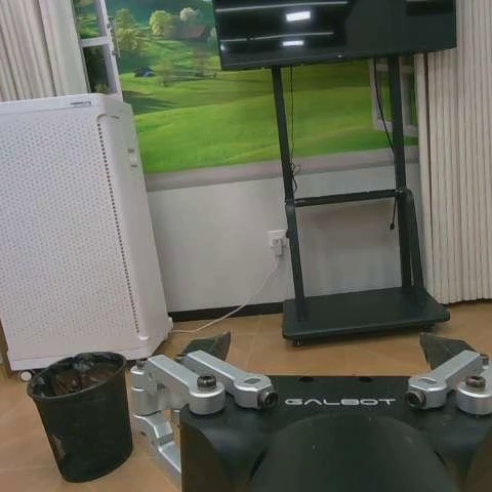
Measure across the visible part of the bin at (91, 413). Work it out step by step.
True size ≈ 32.9 cm
Edges: (68, 357), (114, 469)
Apparent size = √((114 − 68)² + (469 − 357)²) = 121 px
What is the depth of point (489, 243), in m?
1.85
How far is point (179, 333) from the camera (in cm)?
195.5
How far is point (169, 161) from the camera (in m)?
1.93
